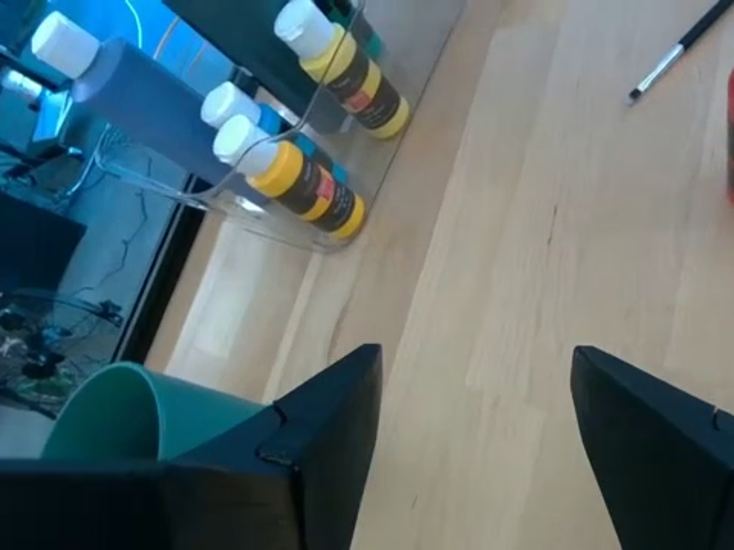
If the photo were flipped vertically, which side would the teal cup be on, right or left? Left.
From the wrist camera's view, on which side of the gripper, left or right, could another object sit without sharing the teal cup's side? Right.
